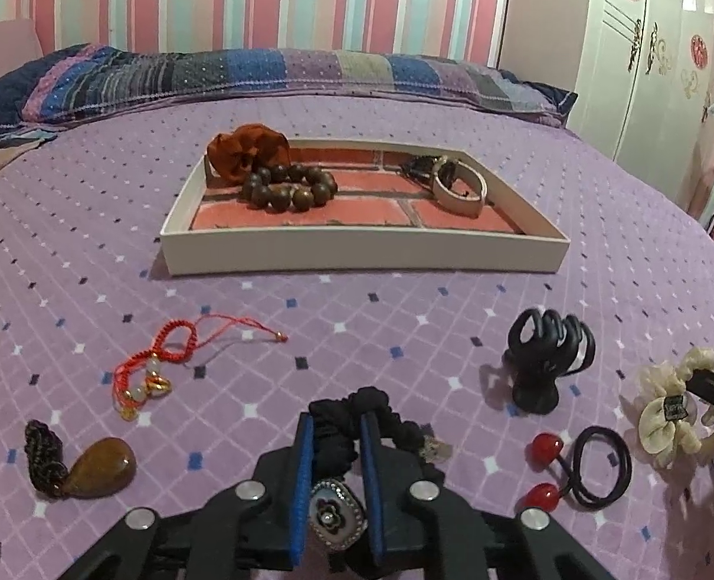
What's the range from the camera to the white tray near (363, 249)?
Around 257 millimeters
Is the orange scrunchie near (245, 152) at a shallower depth than the brown stone pendant near (97, 468)? Write 1 for yes and 0 for no.
0
What distance separates the point at (69, 87) from the camera?
Around 742 millimeters
In this picture, how far from the camera is the point at (255, 521)?
Around 63 millimeters
How far from the camera would you say the point at (41, 196) is?
Around 352 millimeters
Give me the depth of the point at (43, 401).
Around 137 millimeters
What's the straight distance from the brown stone pendant near (97, 468) over to the white tray near (363, 249)?
Around 211 millimeters
